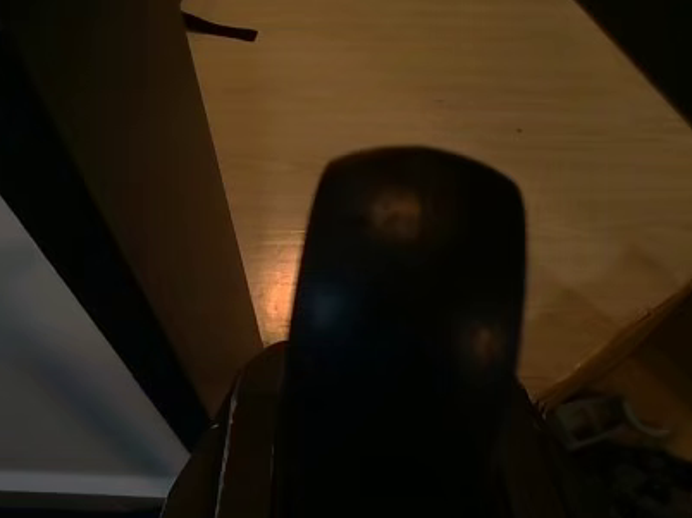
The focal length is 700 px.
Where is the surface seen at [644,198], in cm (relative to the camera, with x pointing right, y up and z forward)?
(35.9, 7.4, 85.9)

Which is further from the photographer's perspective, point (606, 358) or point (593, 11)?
point (593, 11)

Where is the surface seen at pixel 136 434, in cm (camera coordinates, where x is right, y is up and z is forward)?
(-13.5, -11.3, 44.5)

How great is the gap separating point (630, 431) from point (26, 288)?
0.59 metres

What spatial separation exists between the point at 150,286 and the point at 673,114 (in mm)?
833

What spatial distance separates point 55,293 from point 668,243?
2.472 ft

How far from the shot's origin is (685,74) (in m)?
0.88

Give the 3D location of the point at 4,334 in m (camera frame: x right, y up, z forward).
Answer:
(-0.153, -0.034, 0.304)

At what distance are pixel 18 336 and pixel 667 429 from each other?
1.966ft

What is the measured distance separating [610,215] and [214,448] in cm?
83.9

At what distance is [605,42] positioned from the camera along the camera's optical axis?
3.139 ft

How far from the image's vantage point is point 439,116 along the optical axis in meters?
0.89

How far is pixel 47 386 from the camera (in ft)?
1.21

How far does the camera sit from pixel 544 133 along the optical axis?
886mm

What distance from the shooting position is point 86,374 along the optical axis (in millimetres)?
347

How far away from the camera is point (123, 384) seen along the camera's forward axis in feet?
1.19

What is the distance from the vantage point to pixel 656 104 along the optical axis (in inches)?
35.94

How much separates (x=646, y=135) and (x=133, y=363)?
0.78 meters

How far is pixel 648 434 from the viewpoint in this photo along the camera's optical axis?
67.4 centimetres
